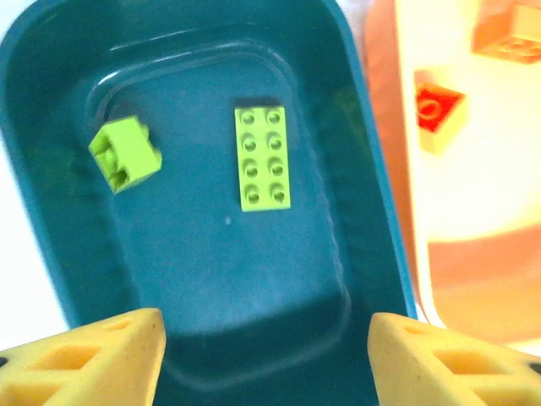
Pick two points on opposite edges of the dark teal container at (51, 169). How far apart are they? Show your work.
Real size ≈ 17.0 cm
Opposite edges: (24, 203), (392, 203)
Size in pixels = 392 − 24 = 368 px
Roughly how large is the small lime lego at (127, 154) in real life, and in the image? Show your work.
Real size ≈ 3.5 cm
Opposite edges: (109, 123), (142, 181)
Size in pixels = √((142 − 109)² + (181 − 123)²) = 67 px
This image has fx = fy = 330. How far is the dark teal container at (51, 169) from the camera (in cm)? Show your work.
Distance = focal length × real size ÷ size in pixels = 330 × 17.0 ÷ 368 = 15.2 cm
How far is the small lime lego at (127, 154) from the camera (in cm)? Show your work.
Distance = focal length × real size ÷ size in pixels = 330 × 3.5 ÷ 67 = 17.2 cm
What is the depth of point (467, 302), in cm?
23.2
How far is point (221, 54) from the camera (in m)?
0.206
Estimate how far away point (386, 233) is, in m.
0.172
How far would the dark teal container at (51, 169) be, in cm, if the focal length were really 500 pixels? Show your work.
Distance = focal length × real size ÷ size in pixels = 500 × 17.0 ÷ 368 = 23.1 cm
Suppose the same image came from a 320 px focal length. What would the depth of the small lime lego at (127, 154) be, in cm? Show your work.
Distance = focal length × real size ÷ size in pixels = 320 × 3.5 ÷ 67 = 16.7 cm
